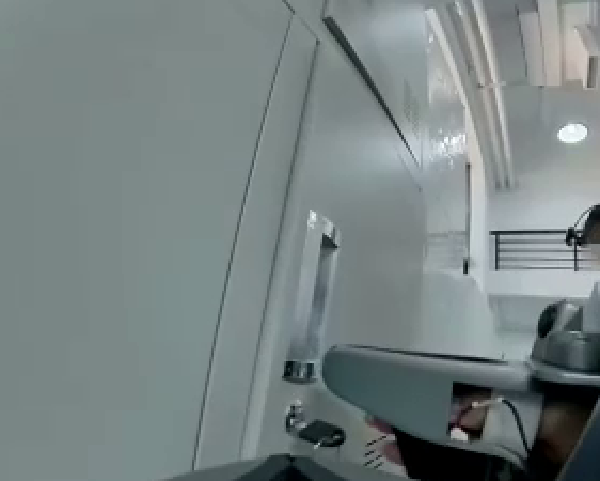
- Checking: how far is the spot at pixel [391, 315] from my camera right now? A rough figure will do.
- 33 cm.
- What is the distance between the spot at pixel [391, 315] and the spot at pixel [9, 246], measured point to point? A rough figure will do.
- 32 cm.
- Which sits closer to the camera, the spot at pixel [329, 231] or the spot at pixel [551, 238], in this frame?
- The spot at pixel [329, 231].
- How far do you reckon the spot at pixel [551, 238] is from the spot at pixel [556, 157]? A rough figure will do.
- 151 cm.
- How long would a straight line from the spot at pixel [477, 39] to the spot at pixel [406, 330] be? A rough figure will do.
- 482 cm.
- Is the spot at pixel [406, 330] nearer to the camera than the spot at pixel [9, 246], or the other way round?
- The spot at pixel [9, 246].
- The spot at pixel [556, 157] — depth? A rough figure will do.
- 505 cm.
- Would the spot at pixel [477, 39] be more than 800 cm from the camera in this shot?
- No.
